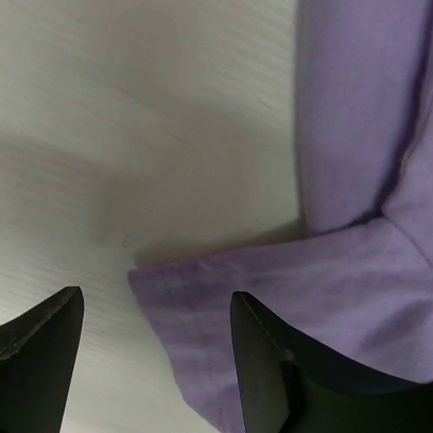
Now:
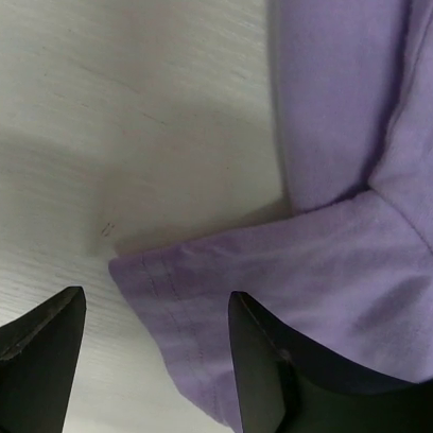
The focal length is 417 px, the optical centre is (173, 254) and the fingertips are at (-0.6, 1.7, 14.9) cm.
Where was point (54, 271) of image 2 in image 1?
[74, 278]
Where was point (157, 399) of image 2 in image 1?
[162, 407]
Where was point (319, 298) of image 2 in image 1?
[329, 316]
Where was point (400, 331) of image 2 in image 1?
[406, 352]
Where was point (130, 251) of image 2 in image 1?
[149, 263]
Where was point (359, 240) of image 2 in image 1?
[370, 263]
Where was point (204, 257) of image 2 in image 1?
[220, 272]
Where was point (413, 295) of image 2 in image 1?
[419, 318]
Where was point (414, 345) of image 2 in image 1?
[419, 365]
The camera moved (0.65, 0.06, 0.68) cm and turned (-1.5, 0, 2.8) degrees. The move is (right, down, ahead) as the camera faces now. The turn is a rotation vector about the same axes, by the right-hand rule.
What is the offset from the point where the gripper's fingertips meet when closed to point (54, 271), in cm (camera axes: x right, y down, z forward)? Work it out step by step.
Same point in image 1: (74, 278)
Lens distortion: small
Without the rotation = (74, 278) rotated by (1.5, 0, -2.8) degrees = (75, 272)
Disparity in x = 75 − 54 = 21 px
Pixels from centre = 75 − 173 = -98 px
Depth = (focal length × move right − pixels from centre × move ahead) / disparity = (417 × 0.65 − (-98) × 0.68) / 21 = (271.05 − (-66.64)) / 21 = 337.69 / 21 = 16.1 cm
Right of the camera = (x − centre x) × depth / focal length = (54 − 173) × 16.1 / 417 = -4.6 cm
Down from the camera = (y − centre y) × depth / focal length = (271 − 254) × 16.1 / 417 = 0.7 cm
Offset = (right, down, depth) − fingertips = (-4.6, 0.7, 16.1) − (-0.6, 1.7, 14.9) = (-4.0, -1.0, 1.2) cm
If I closed now, would that point be between the fingertips? maybe
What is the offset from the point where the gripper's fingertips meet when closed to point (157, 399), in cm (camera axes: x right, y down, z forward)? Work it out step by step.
Same point in image 1: (162, 407)
Lens distortion: small
Without the rotation = (162, 407) rotated by (1.5, 0, -2.8) degrees = (169, 395)
Disparity in x = 169 − 157 = 12 px
Pixels from centre = 169 − 173 = -4 px
Depth = (focal length × move right − pixels from centre × move ahead) / disparity = (417 × 0.65 − (-4) × 0.68) / 12 = (271.05 − (-2.72)) / 12 = 273.77 / 12 = 22.8 cm
Right of the camera = (x − centre x) × depth / focal length = (157 − 173) × 22.8 / 417 = -0.9 cm
Down from the camera = (y − centre y) × depth / focal length = (399 − 254) × 22.8 / 417 = 7.9 cm
Offset = (right, down, depth) − fingertips = (-0.9, 7.9, 22.8) − (-0.6, 1.7, 14.9) = (-0.3, 6.2, 7.9) cm
If I closed now, would that point be between the fingertips? no
